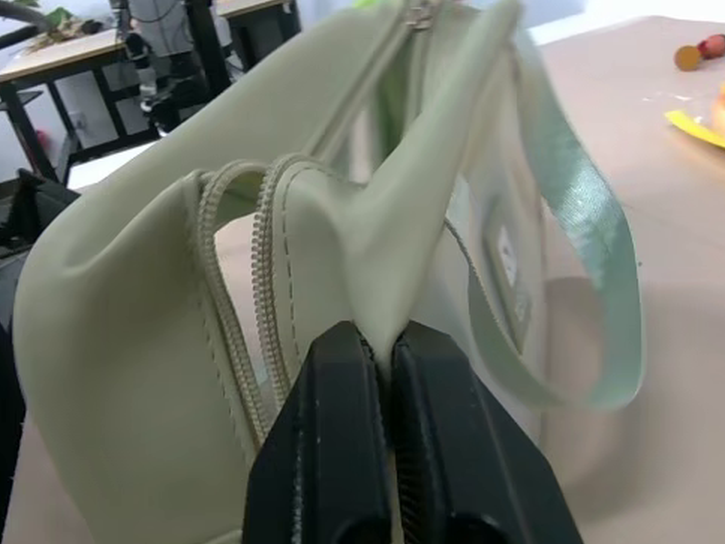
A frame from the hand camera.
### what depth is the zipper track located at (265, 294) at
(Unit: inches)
Around 4.4 inches.

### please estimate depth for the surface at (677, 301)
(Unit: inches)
Around 11.1 inches.

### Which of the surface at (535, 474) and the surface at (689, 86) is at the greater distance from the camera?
The surface at (689, 86).

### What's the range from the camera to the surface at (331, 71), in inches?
Around 6.4 inches.

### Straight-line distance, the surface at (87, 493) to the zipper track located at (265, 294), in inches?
Around 2.1 inches.

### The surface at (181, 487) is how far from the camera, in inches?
Around 4.6 inches.

